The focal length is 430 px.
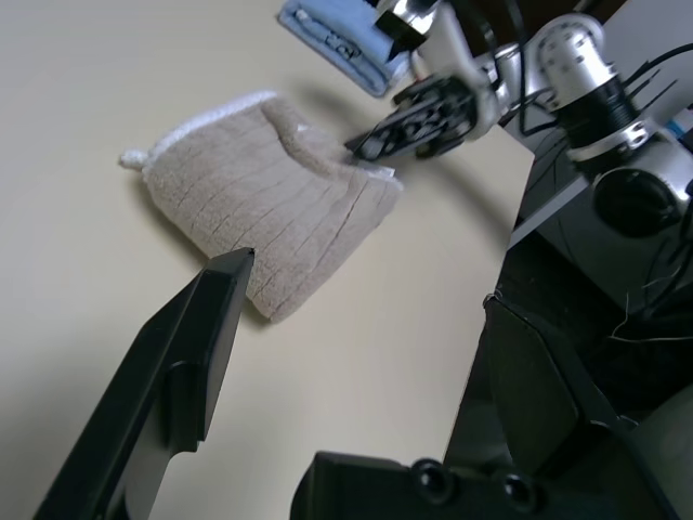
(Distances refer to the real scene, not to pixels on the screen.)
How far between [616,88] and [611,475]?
433mm

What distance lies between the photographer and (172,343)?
0.078 m

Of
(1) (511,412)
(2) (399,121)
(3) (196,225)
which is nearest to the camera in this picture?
(1) (511,412)

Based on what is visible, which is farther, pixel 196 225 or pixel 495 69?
pixel 495 69

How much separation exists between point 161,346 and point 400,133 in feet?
1.096

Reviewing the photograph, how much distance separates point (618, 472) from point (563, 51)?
43.5 centimetres

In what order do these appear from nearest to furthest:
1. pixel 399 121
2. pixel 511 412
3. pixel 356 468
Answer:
1. pixel 356 468
2. pixel 511 412
3. pixel 399 121

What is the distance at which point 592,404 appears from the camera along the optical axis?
0.270 ft

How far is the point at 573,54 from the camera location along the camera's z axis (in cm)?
39.9

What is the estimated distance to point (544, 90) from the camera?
0.424 metres

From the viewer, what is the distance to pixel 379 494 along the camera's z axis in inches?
2.21

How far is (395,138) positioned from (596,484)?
333mm

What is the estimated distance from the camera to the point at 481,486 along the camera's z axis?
5.9cm

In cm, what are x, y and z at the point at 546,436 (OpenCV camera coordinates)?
(4.2, 3.6, 8.8)

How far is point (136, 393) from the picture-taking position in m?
0.068

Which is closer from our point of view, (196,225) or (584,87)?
(196,225)

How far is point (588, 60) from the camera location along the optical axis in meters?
0.397

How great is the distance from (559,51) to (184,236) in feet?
1.251

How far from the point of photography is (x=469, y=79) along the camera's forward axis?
0.385m

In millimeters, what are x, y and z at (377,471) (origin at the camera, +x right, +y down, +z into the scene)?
(4, 29, 59)

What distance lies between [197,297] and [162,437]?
28mm

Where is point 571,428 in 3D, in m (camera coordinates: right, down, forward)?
(0.043, 0.032, 0.081)

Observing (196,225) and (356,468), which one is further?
(196,225)
